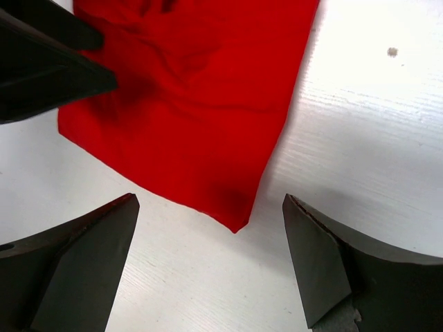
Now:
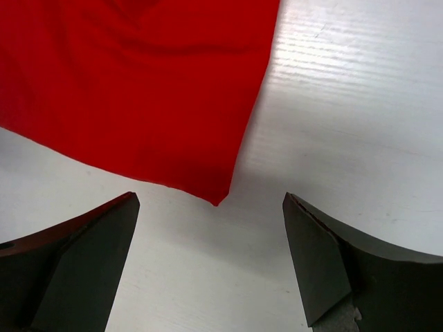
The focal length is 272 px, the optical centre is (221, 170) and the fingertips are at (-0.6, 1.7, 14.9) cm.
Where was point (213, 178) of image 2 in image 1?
[235, 208]
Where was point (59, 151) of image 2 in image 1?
[123, 174]
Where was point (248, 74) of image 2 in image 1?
[268, 128]
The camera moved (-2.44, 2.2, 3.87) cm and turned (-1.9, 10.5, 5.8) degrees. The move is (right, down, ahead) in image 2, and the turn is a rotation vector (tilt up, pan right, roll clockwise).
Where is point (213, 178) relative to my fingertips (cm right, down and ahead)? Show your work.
In image 1: (235, 208)
Lens distortion: small
With the camera's turn undone = (235, 208) rotated by (1.9, -10.5, -5.8) degrees = (188, 200)
Parallax in x = 188 - 213 = -25 px
Pixels from centre = 188 - 221 = -33 px
Depth = (focal length * move right - pixels from centre * move ahead) / parallax = (272 * (-2.44) - (-33) * 3.87) / (-25) = (-663.68 - (-127.71)) / (-25) = -535.97 / (-25) = 21.4 cm
Right of the camera = (x - centre x) * depth / focal length = (213 - 221) * 21.4 / 272 = -0.6 cm
Down from the camera = (y - centre y) * depth / focal length = (178 - 170) * 21.4 / 272 = 0.6 cm
From the fingertips = (right, down, depth) - fingertips = (-0.6, 0.6, 21.4) - (-0.6, 1.7, 14.9) = (0.0, -1.1, 6.5) cm
Would the fingertips close on that exact spot? no
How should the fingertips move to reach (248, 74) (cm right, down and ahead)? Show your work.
In image 1: (268, 128)
Lens distortion: small
With the camera's turn undone = (268, 128) rotated by (1.9, -10.5, -5.8) degrees = (213, 117)
Parallax in y = 117 - 74 = 43 px
Pixels from centre = 117 - 170 = -53 px
Depth = (focal length * move down - pixels from centre * move ahead) / parallax = (272 * 2.2 - (-53) * 3.87) / 43 = (598.4 - (-205.11)) / 43 = 803.51 / 43 = 18.7 cm
Right of the camera = (x - centre x) * depth / focal length = (248 - 221) * 18.7 / 272 = 1.9 cm
Down from the camera = (y - centre y) * depth / focal length = (74 - 170) * 18.7 / 272 = -6.6 cm
From the fingertips = (right, down, depth) - fingertips = (1.9, -6.6, 18.7) - (-0.6, 1.7, 14.9) = (2.5, -8.3, 3.8) cm
Would the fingertips close on that exact spot? no
